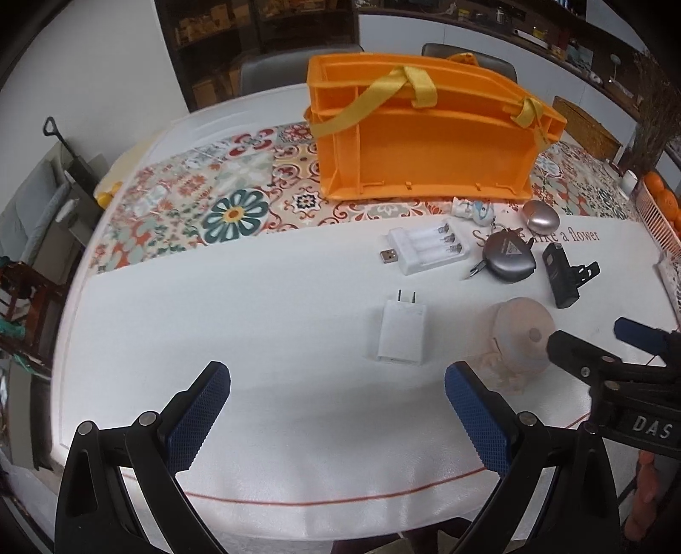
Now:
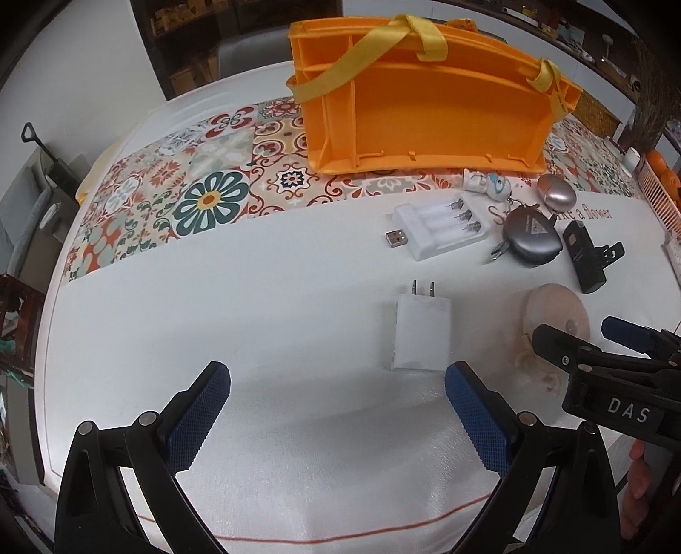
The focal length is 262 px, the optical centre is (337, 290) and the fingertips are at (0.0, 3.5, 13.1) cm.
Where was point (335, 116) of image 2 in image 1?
[343, 150]
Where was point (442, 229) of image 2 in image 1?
[428, 249]
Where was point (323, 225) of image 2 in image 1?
[329, 243]
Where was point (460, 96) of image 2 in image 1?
[450, 134]
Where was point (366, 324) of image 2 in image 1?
[357, 323]
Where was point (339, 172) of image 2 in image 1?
[345, 198]
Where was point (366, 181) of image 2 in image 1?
[368, 206]
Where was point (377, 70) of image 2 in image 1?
[378, 115]
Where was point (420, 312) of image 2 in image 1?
[403, 315]
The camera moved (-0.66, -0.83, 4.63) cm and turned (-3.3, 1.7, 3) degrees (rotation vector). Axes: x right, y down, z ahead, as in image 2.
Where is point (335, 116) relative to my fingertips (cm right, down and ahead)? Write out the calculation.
Match in image 1: (343, 150)
Lens distortion: too large to triangulate
Depth by eye: about 18.2 cm
Right of the camera: about -0.2 cm
Down from the camera: about -14.3 cm
From the fingertips = (right, down, depth) - fingertips = (-0.2, -14.3, 18.2) - (0.0, 3.5, 13.1) = (-0.2, -17.8, 5.1) cm
Would the fingertips close on that exact spot? no
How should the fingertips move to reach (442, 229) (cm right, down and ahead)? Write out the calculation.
Match in image 1: (428, 249)
Lens distortion: too large to triangulate
Depth by eye: about 20.0 cm
Right of the camera: about 8.7 cm
Down from the camera: about -5.0 cm
From the fingertips = (right, down, depth) - fingertips = (8.7, -5.0, 20.0) - (0.0, 3.5, 13.1) = (8.7, -8.5, 6.9) cm
Would the fingertips close on that exact spot? no
